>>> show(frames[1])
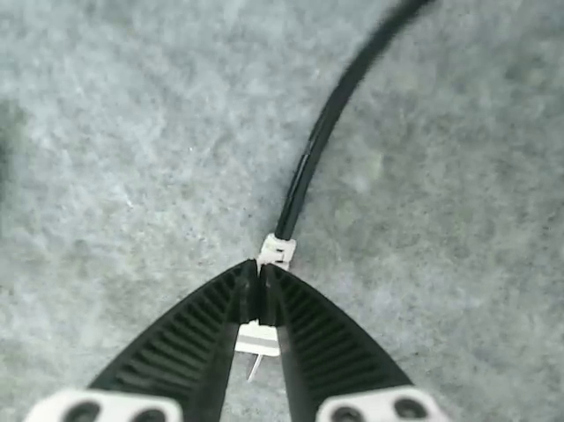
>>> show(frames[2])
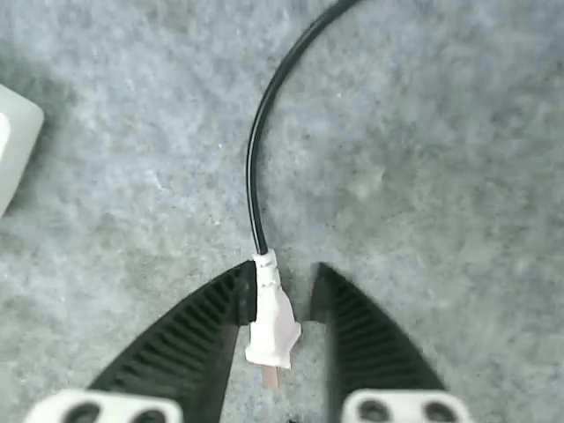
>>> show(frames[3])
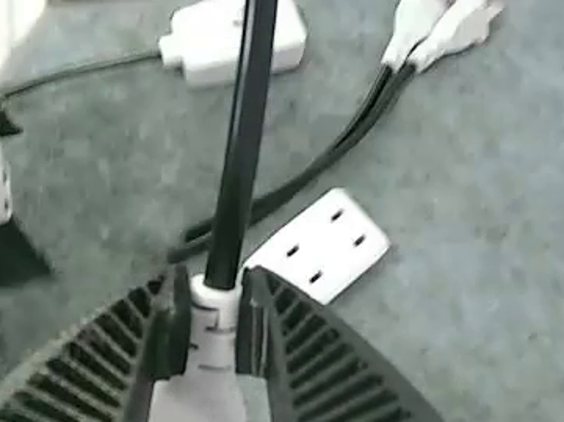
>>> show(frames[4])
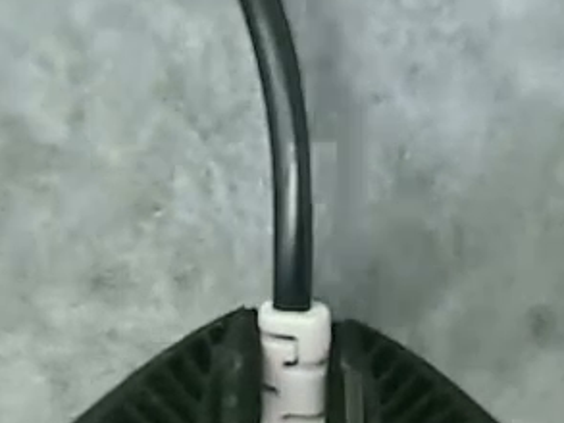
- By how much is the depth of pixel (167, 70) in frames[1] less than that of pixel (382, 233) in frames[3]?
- 6.7 in
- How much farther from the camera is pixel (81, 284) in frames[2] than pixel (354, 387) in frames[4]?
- 1.7 in
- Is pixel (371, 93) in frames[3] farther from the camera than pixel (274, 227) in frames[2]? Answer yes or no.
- yes
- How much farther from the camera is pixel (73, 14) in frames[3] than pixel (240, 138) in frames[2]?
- 6.2 in
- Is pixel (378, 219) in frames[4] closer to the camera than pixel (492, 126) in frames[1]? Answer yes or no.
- no
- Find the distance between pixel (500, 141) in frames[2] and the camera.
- approximately 5.2 in
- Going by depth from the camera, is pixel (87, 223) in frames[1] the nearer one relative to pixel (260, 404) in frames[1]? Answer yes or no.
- yes
